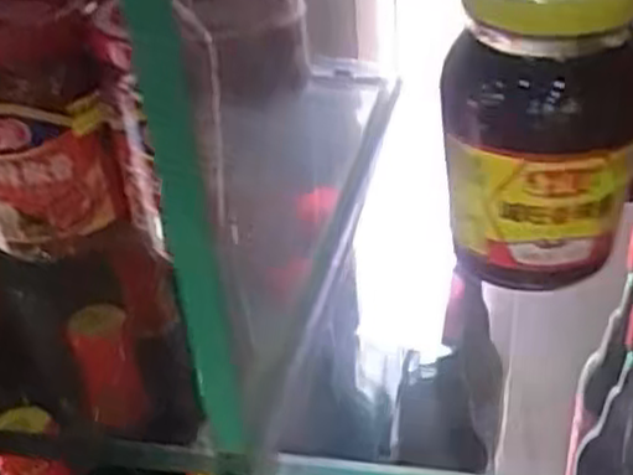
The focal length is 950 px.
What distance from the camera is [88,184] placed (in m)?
0.37

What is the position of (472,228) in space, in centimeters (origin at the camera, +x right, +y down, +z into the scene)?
(5.6, -0.3, 34.2)

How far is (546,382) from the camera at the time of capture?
631 millimetres

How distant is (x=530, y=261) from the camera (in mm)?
335

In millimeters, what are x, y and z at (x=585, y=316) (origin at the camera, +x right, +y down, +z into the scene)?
(166, 48, 575)

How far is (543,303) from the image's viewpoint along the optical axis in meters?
0.57

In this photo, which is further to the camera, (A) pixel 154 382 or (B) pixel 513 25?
(A) pixel 154 382

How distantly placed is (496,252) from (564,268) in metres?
0.03

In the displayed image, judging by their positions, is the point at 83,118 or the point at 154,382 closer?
the point at 83,118

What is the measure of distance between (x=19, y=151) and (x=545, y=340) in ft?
1.20

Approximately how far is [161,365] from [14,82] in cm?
19.5

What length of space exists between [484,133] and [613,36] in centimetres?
5.2

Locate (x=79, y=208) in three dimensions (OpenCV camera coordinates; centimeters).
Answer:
(-8.8, -0.9, 36.9)

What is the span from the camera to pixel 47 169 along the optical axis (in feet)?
1.19

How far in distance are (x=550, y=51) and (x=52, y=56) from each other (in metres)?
0.17

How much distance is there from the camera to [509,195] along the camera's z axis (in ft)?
1.05

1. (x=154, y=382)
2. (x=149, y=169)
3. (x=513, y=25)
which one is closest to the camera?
(x=513, y=25)

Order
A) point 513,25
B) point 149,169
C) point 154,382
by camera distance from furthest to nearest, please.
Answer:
1. point 154,382
2. point 149,169
3. point 513,25

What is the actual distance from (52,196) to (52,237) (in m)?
0.02

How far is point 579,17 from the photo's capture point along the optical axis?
300 mm

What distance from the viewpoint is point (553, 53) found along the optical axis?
308mm

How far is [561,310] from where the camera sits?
1.881 feet

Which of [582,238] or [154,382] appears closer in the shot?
[582,238]
